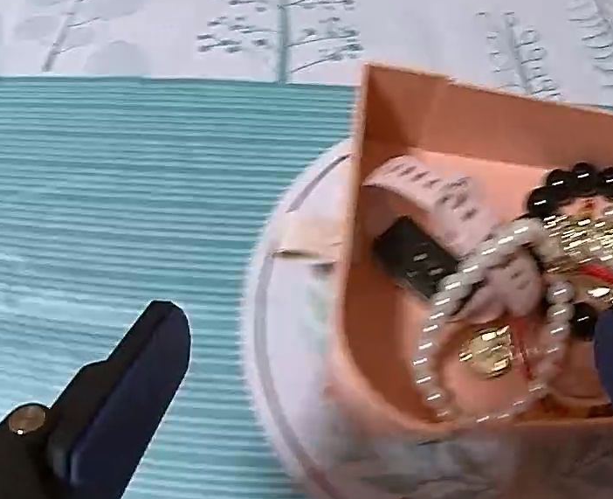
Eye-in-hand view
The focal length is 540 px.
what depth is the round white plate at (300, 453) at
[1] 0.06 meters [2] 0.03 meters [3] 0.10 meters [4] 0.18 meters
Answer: 4
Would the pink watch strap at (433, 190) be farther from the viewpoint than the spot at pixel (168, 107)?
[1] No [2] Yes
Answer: 1
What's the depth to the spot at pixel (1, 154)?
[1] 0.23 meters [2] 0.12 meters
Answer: 1
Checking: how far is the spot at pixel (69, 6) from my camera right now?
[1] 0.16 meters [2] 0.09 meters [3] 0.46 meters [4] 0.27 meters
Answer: 4
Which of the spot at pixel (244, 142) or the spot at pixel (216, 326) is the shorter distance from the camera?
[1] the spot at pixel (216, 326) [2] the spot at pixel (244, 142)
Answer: 1
